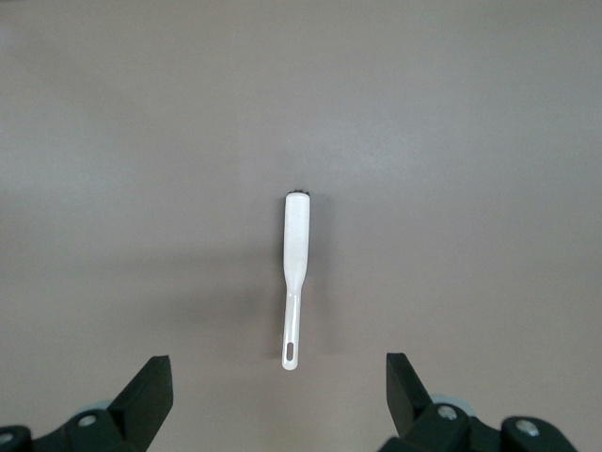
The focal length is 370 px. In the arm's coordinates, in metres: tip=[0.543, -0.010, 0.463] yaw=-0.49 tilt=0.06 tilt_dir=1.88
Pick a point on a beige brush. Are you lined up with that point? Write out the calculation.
Beige brush: pixel (295, 254)
Spot straight below the gripper: (304, 244)
Offset right in the image ~ -0.014 m
Offset up in the image ~ -0.016 m
Image right, in the arm's axes = (cos(yaw), sin(yaw)) = (cos(-0.49), sin(-0.49)) = (0.882, -0.471)
Image up, in the arm's axes = (-sin(yaw), cos(yaw)) = (0.471, 0.882)
Move = offset right * image right + offset up * image up = -0.014 * (0.882, -0.471) + (-0.016) * (0.471, 0.882) = (-0.020, -0.008) m
Target = tip + move = (0.543, -0.010) + (-0.020, -0.008) = (0.523, -0.018) m
Length of the move = sqrt((-0.020)**2 + (-0.008)**2) = 0.022 m
Lined up (within 0.02 m)? 0.022 >= 0.02, so no
